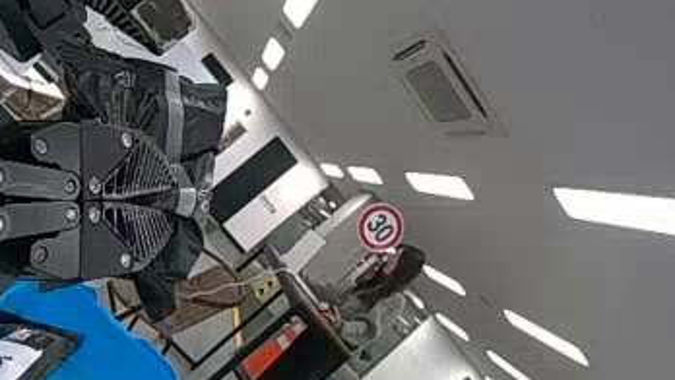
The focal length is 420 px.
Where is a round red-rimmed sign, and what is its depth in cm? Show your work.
Location: (381, 225)
Opposite edges: (380, 204), (380, 251)
Span in the image = 251 − 204 = 47 px
True span ≈ 44.7 cm
Depth = focal length × true span / span in the image = 420 × 44.7 / 47 = 399.4 cm
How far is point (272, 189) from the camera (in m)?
7.572
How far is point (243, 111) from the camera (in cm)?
742.9
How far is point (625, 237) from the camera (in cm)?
276.6
